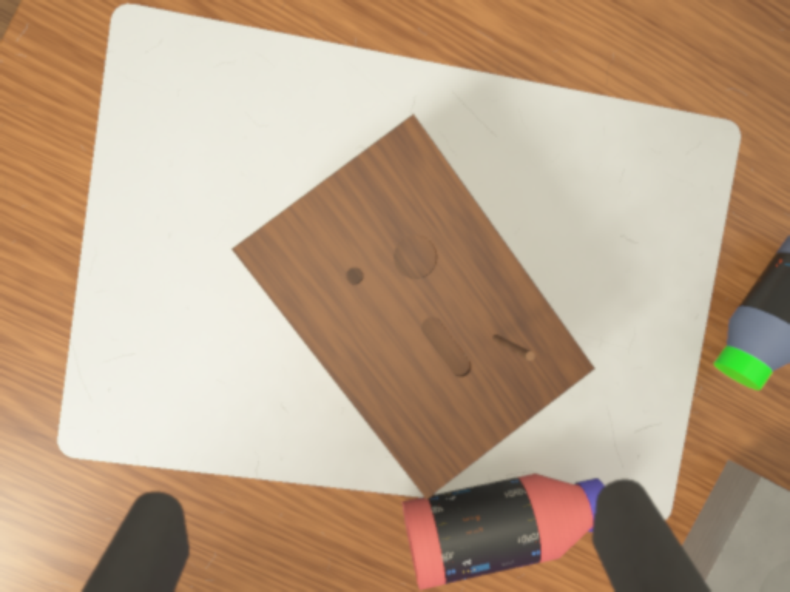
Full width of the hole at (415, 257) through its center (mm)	23 mm
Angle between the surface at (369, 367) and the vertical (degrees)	90°
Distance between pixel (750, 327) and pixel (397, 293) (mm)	225 mm
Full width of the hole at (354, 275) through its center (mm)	9 mm
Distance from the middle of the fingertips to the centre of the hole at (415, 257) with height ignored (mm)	71 mm
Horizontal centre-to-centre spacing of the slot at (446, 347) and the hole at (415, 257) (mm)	51 mm
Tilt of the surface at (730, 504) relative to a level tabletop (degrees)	90°
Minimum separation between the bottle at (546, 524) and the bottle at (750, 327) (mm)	105 mm
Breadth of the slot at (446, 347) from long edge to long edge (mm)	11 mm
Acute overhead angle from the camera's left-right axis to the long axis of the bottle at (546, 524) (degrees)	10°
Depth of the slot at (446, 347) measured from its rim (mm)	5 mm
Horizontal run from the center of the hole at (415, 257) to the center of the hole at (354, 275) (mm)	33 mm
